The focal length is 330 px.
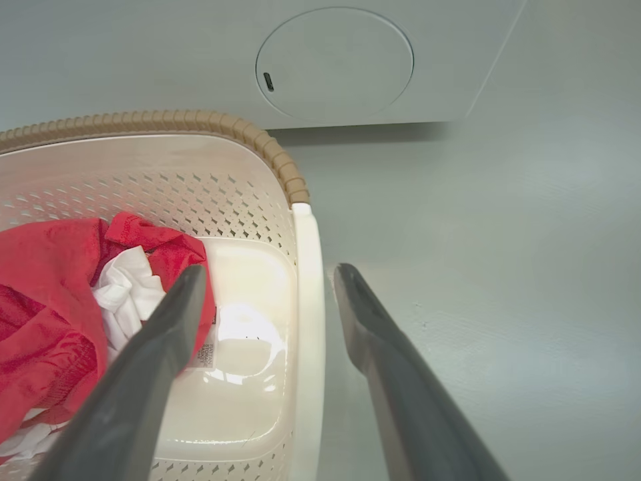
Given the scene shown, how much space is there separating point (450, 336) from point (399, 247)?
77 millimetres

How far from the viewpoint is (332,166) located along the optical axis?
30.7 centimetres

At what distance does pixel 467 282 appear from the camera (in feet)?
0.86

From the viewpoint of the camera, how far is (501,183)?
0.28m

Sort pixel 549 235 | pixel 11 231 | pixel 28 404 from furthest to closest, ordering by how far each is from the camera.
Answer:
pixel 549 235 → pixel 11 231 → pixel 28 404

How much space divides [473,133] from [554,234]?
104mm

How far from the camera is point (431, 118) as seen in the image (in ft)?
0.96

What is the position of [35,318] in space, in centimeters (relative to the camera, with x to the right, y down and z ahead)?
(-17.2, 4.7, 17.5)

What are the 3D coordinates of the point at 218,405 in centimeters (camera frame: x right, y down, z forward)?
(-7.9, 12.8, 24.0)

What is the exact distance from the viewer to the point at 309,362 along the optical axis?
0.336 ft

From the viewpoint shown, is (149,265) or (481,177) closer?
(149,265)

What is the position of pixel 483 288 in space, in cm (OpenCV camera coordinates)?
(12.1, 3.6, 25.8)

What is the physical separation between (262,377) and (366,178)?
0.19 meters

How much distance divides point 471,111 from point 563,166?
8.5 cm

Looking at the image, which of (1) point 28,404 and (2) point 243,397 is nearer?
(1) point 28,404

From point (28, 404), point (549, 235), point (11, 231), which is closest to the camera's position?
point (28, 404)

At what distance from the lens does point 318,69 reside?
24.0 centimetres

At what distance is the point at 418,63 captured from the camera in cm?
23.6

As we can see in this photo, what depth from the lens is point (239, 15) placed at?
0.20 metres

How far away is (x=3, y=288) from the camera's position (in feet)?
0.61

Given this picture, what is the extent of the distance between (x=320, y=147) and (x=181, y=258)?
16.1 centimetres

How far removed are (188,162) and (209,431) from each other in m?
0.20

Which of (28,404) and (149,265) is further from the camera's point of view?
(149,265)
